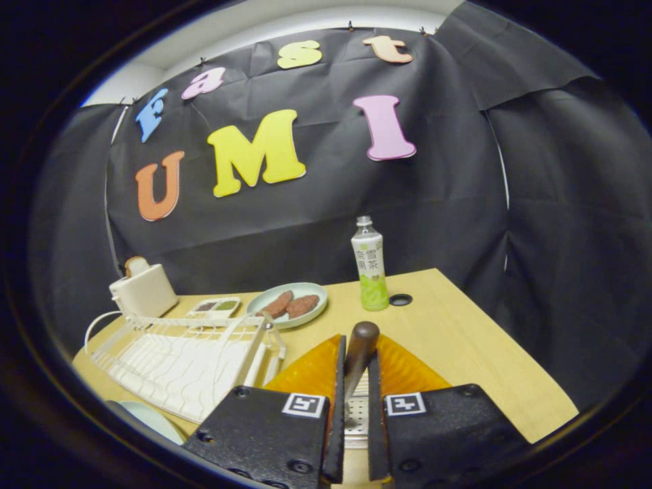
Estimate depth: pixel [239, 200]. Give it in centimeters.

71.2 cm

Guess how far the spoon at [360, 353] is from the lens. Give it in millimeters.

102 mm

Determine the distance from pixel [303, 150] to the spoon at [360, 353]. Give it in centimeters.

72.4 cm

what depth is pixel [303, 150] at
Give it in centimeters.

67.6 cm

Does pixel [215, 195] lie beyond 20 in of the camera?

yes

